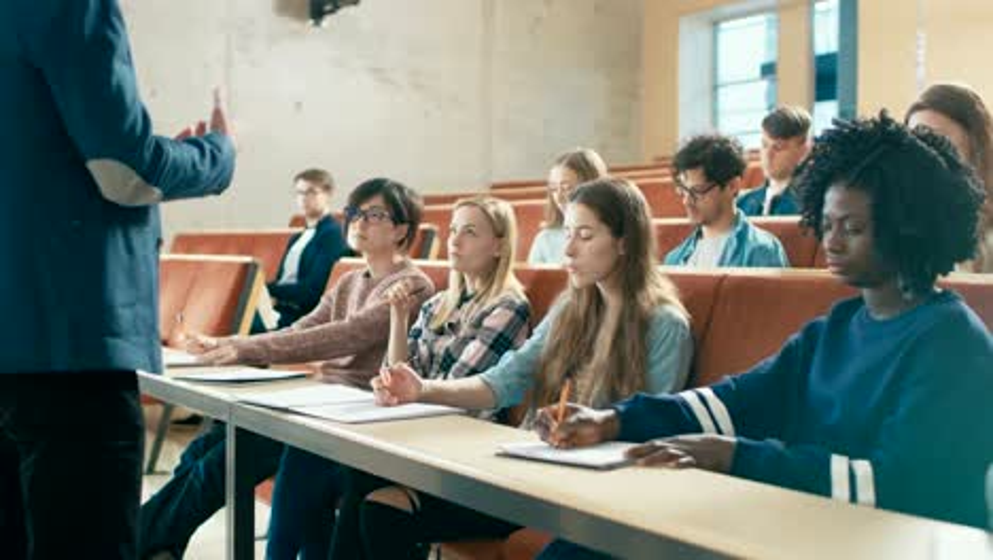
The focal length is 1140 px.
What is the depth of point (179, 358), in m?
2.58
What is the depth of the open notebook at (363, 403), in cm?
190.7
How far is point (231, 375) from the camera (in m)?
2.30
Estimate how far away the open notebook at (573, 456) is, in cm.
150.7
